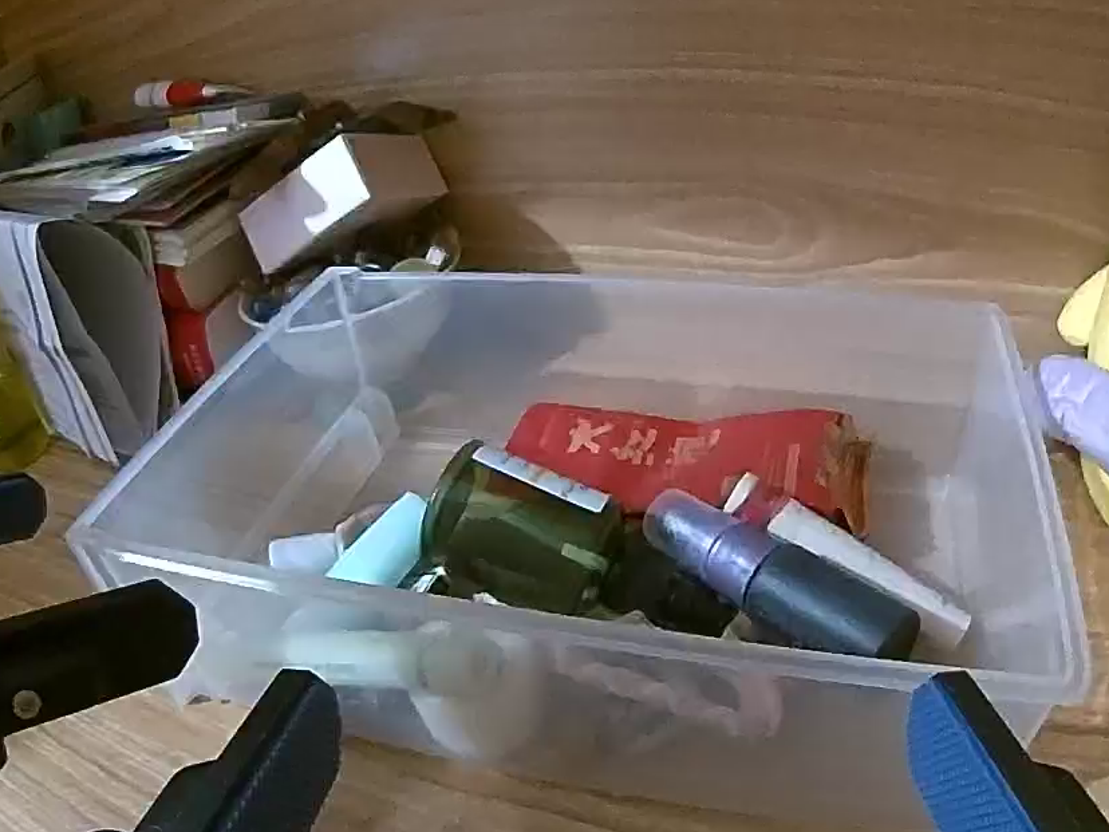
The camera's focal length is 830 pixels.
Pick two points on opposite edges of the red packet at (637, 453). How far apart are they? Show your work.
True span ≈ 13.1 cm
Endpoints: (508, 442), (866, 474)
Apparent span = √((866 - 508)² + (474 - 442)²) = 359 px
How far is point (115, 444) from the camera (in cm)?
34.4
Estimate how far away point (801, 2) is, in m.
0.29
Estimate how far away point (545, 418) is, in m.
0.32
